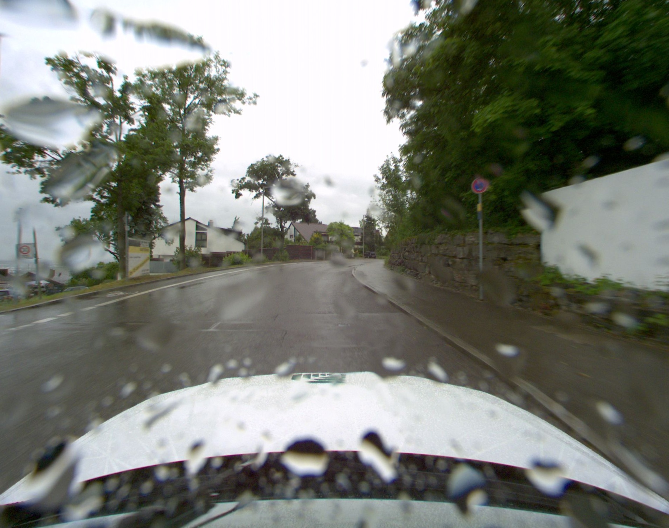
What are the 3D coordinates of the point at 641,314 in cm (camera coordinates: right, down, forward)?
(453, 72, 539)

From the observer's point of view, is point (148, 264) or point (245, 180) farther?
point (245, 180)

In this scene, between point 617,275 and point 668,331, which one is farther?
point 617,275

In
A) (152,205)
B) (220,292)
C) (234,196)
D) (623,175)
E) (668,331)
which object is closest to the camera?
(668,331)

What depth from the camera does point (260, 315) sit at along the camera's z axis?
25.2 feet

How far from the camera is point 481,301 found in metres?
8.87

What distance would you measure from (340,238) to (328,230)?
3200mm

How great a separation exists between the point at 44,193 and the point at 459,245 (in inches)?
704

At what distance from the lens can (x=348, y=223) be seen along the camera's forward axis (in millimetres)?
66643

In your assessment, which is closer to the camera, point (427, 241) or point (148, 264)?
point (427, 241)

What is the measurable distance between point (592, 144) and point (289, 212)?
3275 centimetres

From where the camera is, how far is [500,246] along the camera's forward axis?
987cm

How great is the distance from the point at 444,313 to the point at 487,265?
326 cm

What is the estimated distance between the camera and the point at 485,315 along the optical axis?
281 inches

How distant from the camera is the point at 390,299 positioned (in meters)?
9.43

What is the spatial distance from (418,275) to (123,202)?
14.2m

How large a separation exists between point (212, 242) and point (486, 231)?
42999 mm

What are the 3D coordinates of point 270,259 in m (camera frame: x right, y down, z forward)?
(-7.75, -0.55, 40.16)

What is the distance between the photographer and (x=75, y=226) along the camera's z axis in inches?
1056

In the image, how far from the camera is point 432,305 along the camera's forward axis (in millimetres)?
8335

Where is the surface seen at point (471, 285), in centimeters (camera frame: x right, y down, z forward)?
(410, 64, 1058)

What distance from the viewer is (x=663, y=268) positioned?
6213 mm

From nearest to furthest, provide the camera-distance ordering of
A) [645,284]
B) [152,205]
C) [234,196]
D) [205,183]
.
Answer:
[645,284] < [205,183] < [152,205] < [234,196]
